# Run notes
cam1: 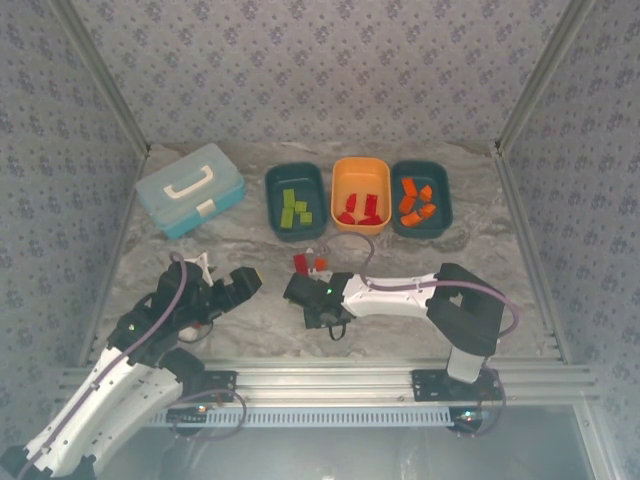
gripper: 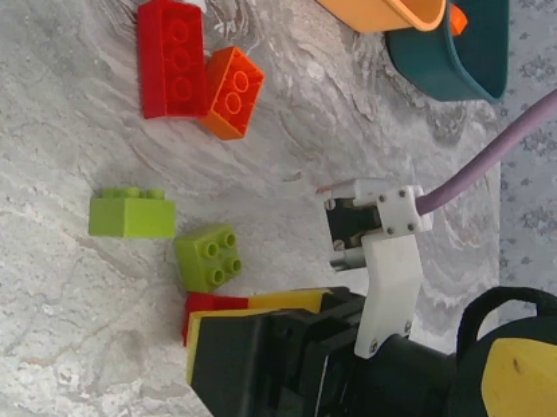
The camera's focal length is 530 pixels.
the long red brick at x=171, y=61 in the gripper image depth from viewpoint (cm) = 28.6
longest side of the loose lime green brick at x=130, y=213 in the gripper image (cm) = 4.3
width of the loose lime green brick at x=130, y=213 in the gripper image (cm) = 2.5
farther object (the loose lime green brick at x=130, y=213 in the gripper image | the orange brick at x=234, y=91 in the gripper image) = orange brick
